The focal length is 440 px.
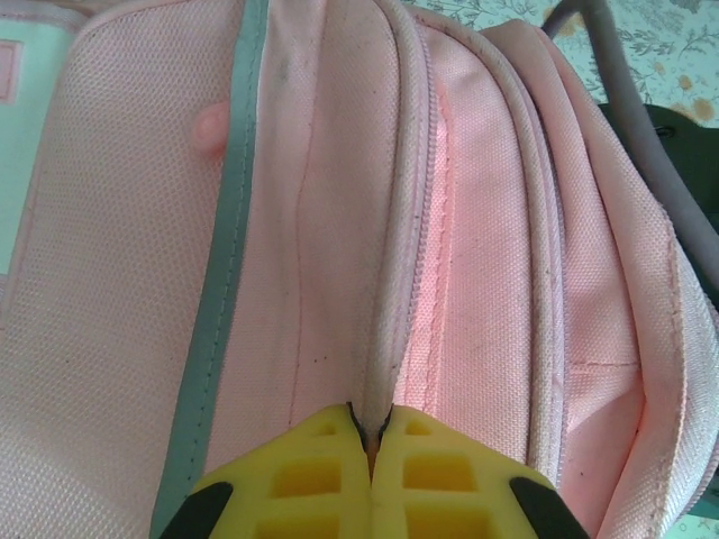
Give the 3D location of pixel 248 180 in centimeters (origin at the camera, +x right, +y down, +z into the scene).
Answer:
(-3.2, -2.5, 12.3)

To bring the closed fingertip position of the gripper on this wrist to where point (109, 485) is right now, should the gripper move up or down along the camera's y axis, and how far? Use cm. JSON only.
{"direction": "down", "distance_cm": 2.6}

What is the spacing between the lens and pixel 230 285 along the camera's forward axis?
12.2 centimetres

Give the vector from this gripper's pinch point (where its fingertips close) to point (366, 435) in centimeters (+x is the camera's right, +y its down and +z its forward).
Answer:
(-0.1, -0.5, -1.5)

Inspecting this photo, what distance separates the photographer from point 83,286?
0.422ft

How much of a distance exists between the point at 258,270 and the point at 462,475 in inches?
3.00

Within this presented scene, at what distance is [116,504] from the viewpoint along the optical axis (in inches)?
4.75

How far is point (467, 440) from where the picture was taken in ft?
0.24

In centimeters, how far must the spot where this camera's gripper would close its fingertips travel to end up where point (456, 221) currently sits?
5.9

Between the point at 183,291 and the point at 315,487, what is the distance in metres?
0.08

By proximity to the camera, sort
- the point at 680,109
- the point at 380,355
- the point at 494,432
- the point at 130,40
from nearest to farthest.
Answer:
the point at 380,355
the point at 494,432
the point at 130,40
the point at 680,109

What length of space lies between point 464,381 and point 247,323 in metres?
0.06

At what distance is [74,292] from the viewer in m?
0.13

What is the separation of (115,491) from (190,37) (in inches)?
5.32

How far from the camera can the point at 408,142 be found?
0.10 m

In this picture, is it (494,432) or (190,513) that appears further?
(494,432)

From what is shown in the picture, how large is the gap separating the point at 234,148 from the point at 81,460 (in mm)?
98

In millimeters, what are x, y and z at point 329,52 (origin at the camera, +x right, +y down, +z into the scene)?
(-9, -57, 114)

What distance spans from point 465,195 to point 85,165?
112 millimetres

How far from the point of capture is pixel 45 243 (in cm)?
13.0

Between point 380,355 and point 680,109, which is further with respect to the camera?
point 680,109

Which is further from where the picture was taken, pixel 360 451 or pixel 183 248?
pixel 183 248

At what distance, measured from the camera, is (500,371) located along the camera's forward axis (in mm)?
112

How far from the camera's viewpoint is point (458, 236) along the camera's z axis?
0.12 metres

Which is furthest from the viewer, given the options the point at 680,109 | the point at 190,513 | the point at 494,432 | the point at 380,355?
the point at 680,109

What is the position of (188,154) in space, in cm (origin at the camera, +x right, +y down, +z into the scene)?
(-5.2, -3.4, 12.9)

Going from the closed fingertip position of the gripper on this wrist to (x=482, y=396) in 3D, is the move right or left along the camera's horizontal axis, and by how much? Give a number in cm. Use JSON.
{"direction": "right", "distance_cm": 2.9}
